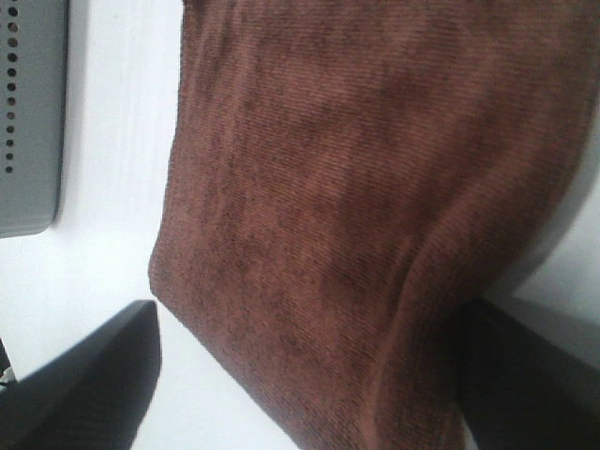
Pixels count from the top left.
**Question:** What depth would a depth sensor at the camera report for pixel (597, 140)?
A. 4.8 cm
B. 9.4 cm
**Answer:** B.

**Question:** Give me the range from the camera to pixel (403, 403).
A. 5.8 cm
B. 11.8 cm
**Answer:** B.

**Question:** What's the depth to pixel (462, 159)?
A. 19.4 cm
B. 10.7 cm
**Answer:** B.

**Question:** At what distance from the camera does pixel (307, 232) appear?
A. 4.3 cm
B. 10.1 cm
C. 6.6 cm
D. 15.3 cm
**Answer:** D.

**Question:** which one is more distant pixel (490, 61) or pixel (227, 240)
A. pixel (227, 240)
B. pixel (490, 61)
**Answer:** A.

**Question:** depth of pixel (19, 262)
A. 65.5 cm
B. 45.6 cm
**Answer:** B.

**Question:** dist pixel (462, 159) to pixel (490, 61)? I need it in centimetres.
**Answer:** 2.2 cm

